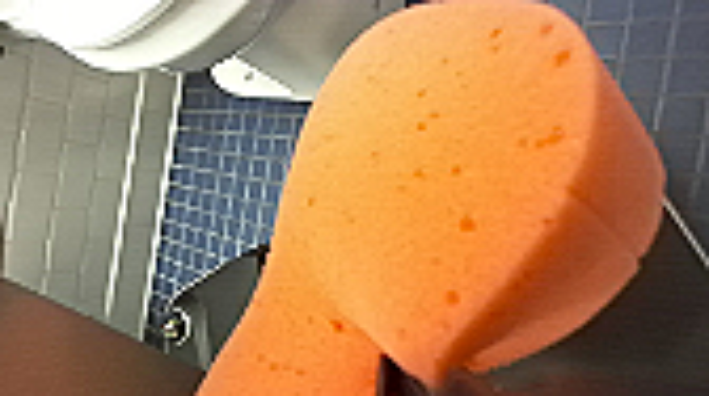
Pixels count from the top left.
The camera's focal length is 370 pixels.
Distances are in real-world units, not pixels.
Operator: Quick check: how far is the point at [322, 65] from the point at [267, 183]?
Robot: Around 308 millimetres
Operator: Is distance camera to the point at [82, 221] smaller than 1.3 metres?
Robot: Yes
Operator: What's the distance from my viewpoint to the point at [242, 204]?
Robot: Around 871 millimetres
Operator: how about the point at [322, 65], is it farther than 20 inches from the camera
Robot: Yes
